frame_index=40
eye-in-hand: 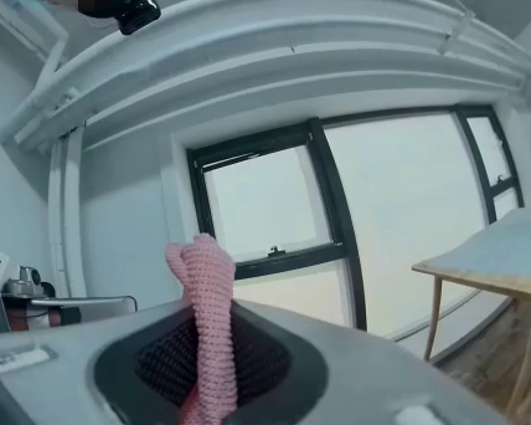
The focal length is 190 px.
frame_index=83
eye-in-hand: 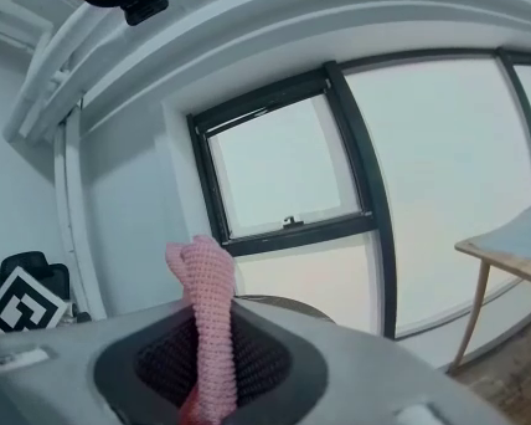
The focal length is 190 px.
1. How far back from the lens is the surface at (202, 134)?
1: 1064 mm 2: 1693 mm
1: 1064 mm
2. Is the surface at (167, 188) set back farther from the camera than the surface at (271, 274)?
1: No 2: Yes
1: No
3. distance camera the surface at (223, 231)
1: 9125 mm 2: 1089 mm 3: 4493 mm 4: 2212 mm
2: 1089 mm
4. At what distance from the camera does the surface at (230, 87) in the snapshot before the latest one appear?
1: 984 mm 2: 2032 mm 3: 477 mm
1: 984 mm
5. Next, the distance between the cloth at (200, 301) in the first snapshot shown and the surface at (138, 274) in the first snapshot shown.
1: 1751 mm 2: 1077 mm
2: 1077 mm
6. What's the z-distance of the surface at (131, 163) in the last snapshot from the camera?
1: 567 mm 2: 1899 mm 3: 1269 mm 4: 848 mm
4: 848 mm
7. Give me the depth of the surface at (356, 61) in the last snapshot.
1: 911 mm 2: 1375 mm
1: 911 mm
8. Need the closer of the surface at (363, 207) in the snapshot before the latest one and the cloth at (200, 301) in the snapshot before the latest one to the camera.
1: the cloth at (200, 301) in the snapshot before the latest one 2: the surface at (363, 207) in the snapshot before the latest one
1: the cloth at (200, 301) in the snapshot before the latest one
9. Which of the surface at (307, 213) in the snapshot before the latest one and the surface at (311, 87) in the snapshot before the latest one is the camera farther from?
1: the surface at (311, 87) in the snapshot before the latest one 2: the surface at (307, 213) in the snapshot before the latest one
2: the surface at (307, 213) in the snapshot before the latest one
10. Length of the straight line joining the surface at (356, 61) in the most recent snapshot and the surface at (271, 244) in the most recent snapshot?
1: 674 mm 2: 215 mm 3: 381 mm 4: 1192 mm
4: 1192 mm
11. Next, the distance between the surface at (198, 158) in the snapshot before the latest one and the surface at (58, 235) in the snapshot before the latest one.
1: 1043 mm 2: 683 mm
1: 1043 mm
